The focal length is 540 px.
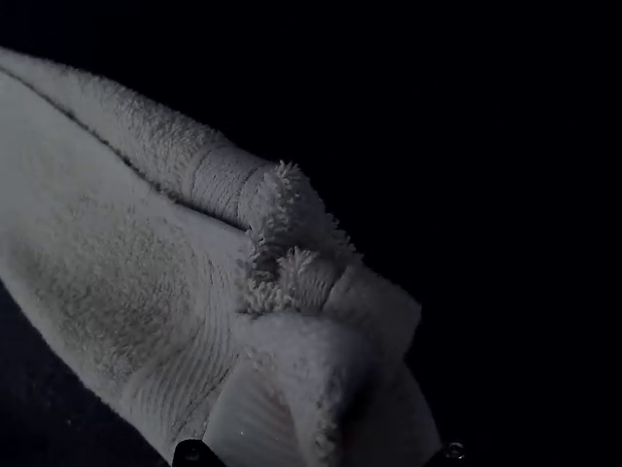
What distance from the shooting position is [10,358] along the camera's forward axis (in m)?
0.23

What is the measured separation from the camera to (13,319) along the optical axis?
0.23m

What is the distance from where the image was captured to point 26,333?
0.23 metres

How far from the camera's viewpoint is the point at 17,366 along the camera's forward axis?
0.23 meters

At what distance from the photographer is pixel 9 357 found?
0.768 ft

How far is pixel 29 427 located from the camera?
0.745 feet

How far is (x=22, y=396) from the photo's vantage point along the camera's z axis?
0.23m

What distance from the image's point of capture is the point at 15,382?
0.762 ft
